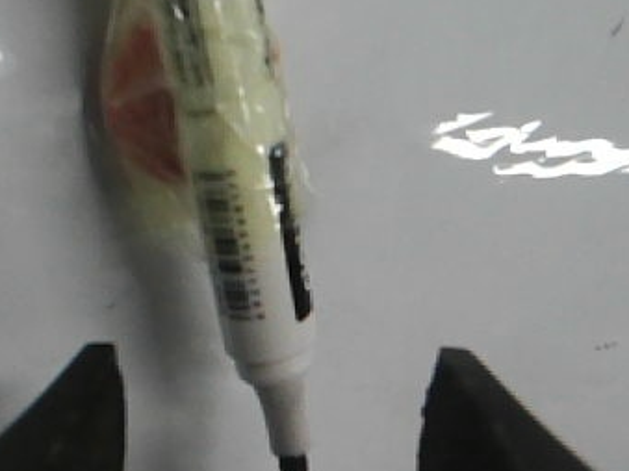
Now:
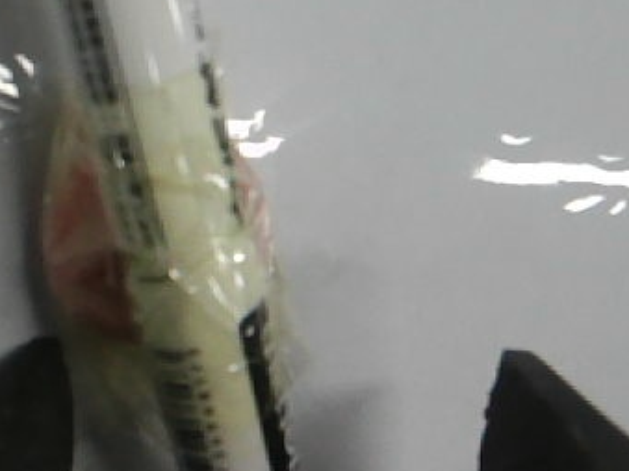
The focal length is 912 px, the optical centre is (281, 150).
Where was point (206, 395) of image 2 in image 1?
[240, 209]
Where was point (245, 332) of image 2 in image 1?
[273, 158]
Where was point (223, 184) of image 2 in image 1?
[259, 39]
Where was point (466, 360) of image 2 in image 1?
[435, 213]
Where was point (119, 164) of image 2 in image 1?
[179, 17]
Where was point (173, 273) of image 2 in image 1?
[218, 107]
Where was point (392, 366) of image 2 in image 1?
[377, 214]
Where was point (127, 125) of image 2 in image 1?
out of view
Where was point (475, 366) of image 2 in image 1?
[443, 218]
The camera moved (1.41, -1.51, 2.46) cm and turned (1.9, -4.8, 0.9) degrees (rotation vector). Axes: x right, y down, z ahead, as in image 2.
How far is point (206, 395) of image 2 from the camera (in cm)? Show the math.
Same point in image 1: (240, 209)
Lens distortion: small
With the camera's turn undone = (240, 209) rotated by (-1.9, 4.8, -0.9) degrees = (318, 239)
Disparity in y = 239 − 395 = -156 px
Pixels from centre = 239 − 150 = 89 px
Depth = (focal length × move down − pixels from centre × move ahead) / disparity = (912 × (-1.51) − 89 × 2.46) / (-156) = (-1377.12 − 218.94) / (-156) = -1596.06 / (-156) = 10.2 cm
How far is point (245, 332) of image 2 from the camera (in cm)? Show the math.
Same point in image 1: (273, 158)
Lens distortion: small
With the camera's turn undone = (273, 158) rotated by (-1.9, 4.8, -0.9) degrees = (350, 188)
Disparity in y = 188 − 332 = -144 px
Pixels from centre = 188 − 150 = 38 px
Depth = (focal length × move down − pixels from centre × move ahead) / disparity = (912 × (-1.51) − 38 × 2.46) / (-144) = (-1377.12 − 93.48) / (-144) = -1470.6 / (-144) = 10.2 cm
